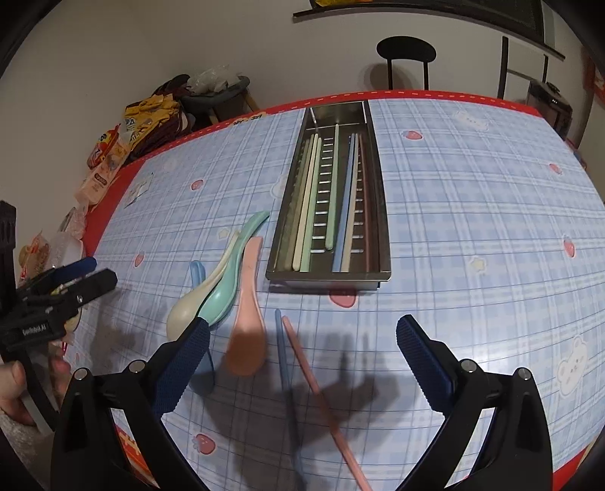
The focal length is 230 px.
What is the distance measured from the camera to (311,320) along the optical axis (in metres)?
0.200

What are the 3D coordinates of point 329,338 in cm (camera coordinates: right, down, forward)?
(2.4, 7.4, 18.7)

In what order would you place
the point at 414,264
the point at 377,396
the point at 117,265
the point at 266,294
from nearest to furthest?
the point at 377,396
the point at 414,264
the point at 266,294
the point at 117,265

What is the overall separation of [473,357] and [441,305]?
5.7 cm

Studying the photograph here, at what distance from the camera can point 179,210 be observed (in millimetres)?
343

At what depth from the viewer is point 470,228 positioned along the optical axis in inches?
7.62

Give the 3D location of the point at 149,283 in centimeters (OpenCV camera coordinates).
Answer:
(-22.0, 4.6, 28.3)

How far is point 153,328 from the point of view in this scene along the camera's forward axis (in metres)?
0.242

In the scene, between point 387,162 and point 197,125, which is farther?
point 197,125

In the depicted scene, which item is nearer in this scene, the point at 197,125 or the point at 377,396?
the point at 377,396

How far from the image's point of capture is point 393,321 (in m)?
0.179

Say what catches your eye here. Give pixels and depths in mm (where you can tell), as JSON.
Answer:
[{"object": "blue spoon", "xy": [197, 273], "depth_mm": 247}, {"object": "blue checked cloth", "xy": [472, 211], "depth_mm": 202}, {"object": "black stool", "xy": [407, 51]}, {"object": "long steel tray", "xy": [384, 226], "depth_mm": 179}, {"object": "beige spoon", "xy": [185, 311], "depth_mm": 215}, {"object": "green spoon", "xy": [230, 279], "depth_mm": 229}]

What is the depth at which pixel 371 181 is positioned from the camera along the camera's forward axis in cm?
25.2

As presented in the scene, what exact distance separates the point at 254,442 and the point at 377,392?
118mm

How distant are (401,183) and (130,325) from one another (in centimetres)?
40.7

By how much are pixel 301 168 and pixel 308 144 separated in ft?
0.172

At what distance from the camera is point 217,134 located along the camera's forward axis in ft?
1.475

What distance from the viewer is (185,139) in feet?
1.659
